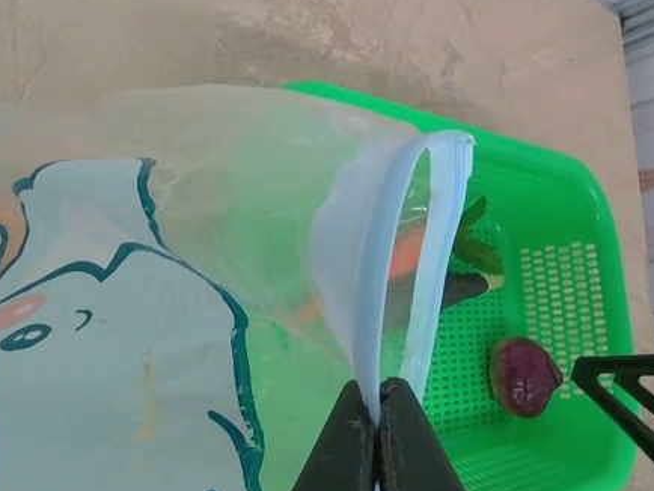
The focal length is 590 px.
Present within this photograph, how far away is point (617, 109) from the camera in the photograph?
759 millimetres

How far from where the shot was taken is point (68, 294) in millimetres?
314

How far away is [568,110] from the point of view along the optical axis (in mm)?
676

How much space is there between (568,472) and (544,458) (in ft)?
0.09

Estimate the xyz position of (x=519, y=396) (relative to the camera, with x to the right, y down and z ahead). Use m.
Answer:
(0.159, 0.125, 0.485)

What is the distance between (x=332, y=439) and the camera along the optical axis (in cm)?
7.7

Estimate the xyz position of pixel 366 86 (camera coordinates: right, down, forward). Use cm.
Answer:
(3.3, -13.2, 47.9)

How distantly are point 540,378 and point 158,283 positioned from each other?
1.065ft

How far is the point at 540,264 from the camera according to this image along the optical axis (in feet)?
1.75

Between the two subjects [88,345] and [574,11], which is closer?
[88,345]

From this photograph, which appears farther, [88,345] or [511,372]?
[511,372]

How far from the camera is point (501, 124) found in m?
0.59

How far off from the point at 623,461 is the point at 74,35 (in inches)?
19.40

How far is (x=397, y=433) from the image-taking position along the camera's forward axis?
0.251ft

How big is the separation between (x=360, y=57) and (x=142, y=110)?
0.20 metres

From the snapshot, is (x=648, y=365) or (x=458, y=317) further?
(x=458, y=317)

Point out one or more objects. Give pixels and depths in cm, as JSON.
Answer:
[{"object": "bag", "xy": [71, 298], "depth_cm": 31.4}]

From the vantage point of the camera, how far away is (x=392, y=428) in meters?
0.08
